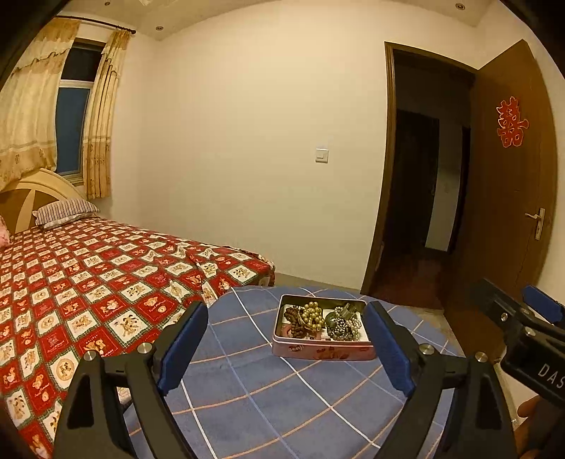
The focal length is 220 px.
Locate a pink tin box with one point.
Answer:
(323, 348)

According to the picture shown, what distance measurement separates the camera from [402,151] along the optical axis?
8.343 feet

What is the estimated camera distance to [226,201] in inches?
67.72

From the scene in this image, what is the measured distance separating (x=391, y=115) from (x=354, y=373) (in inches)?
60.24

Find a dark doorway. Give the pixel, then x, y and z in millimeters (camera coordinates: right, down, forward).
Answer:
[420,198], at (1954, -651, 2639)

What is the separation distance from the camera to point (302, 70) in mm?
1251

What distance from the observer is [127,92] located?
4.589ft

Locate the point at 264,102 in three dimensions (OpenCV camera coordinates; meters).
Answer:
(-0.155, -1.074, 1.407)

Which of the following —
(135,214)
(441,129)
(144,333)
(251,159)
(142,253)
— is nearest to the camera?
(144,333)

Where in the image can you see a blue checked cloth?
(283, 399)

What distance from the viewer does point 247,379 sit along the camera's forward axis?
30.1 centimetres

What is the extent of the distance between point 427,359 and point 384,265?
8.536ft

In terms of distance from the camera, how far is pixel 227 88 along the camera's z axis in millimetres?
1436

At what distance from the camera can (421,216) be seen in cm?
270.7

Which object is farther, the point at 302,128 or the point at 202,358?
the point at 302,128

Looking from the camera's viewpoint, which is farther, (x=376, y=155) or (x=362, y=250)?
(x=362, y=250)

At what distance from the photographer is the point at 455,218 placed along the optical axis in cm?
253.2

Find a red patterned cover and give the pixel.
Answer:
[81,282]

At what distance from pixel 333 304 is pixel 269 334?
0.167m

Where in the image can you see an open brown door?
(509, 184)

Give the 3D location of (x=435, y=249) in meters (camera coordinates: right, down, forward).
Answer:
(2.338, 0.085, 2.777)

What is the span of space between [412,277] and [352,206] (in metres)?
1.347
